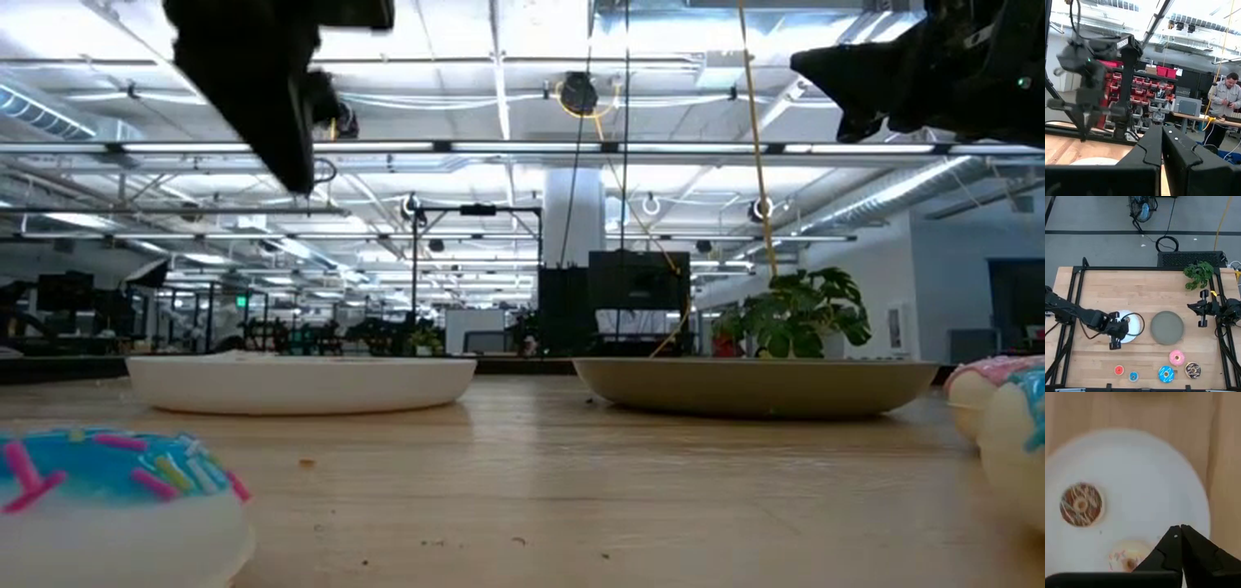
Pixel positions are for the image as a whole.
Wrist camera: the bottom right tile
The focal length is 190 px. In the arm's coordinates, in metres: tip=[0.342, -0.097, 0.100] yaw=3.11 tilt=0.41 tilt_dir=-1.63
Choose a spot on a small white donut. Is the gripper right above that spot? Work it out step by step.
Small white donut: at (1125, 556)
Spot straight below the gripper: (1169, 520)
Gap right in the picture ≈ -0.048 m
Gap up in the picture ≈ -0.040 m
Picture right, in the arm's axes = (cos(yaw), sin(yaw)) = (cos(3.11), sin(3.11)) = (-1.000, 0.032)
Picture up, in the arm's axes = (-sin(yaw), cos(yaw)) = (-0.032, -1.000)
Move = gap right · picture right + gap up · picture up = -0.048 · (-1.000, 0.032) + (-0.040) · (-0.032, -1.000) = (0.049, 0.038) m
New position = tip + move = (0.342, -0.097) + (0.049, 0.038) = (0.391, -0.059) m
Length of the move = √(0.049² + 0.038²) = 0.062 m
Lined up (within 0.02 m)? 0.062 ≥ 0.02, so no
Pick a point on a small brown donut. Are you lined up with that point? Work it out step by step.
Small brown donut: at (1081, 504)
Spot straight below the gripper: (1169, 520)
Gap right in the picture ≈ -0.094 m
Gap up in the picture ≈ 0.017 m
Picture right, in the arm's axes = (cos(yaw), sin(yaw)) = (cos(3.11), sin(3.11)) = (-1.000, 0.032)
Picture up, in the arm's axes = (-sin(yaw), cos(yaw)) = (-0.032, -1.000)
Move = gap right · picture right + gap up · picture up = -0.094 · (-1.000, 0.032) + 0.017 · (-0.032, -1.000) = (0.093, -0.020) m
New position = tip + move = (0.342, -0.097) + (0.093, -0.020) = (0.435, -0.117) m
Length of the move = √(0.093² + (-0.020)²) = 0.095 m
Lined up (within 0.02 m)? 0.095 ≥ 0.02, so no
